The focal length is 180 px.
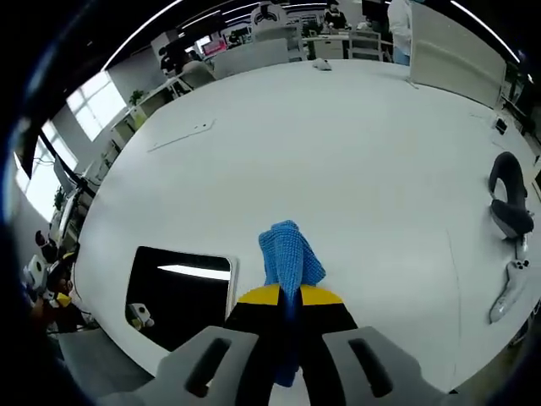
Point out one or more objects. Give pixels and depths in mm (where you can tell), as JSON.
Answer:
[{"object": "mirror", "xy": [179, 293]}, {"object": "blue cleaning cloth", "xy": [288, 255], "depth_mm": 105}]

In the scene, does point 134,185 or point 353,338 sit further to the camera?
point 134,185

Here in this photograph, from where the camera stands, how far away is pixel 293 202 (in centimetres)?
24.1

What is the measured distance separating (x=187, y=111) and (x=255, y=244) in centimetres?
70.9

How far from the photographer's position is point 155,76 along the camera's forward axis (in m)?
3.016

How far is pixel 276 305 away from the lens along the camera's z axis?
78 mm

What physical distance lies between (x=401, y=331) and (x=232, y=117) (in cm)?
56.1

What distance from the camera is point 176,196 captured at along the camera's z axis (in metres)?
0.308

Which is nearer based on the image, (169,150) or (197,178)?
(197,178)

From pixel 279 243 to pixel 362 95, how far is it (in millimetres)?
489

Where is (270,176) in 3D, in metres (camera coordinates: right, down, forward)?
(-0.014, -0.045, 0.278)

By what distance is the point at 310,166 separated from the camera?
27.3 centimetres

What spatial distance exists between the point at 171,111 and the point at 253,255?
94.3cm

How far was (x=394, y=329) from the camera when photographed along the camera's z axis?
0.407 feet

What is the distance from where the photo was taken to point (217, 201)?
0.273 m

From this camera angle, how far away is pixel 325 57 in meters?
1.824

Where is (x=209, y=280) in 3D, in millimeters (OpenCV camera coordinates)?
(-89, 96, 197)

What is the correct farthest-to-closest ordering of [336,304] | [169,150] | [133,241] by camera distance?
1. [169,150]
2. [133,241]
3. [336,304]
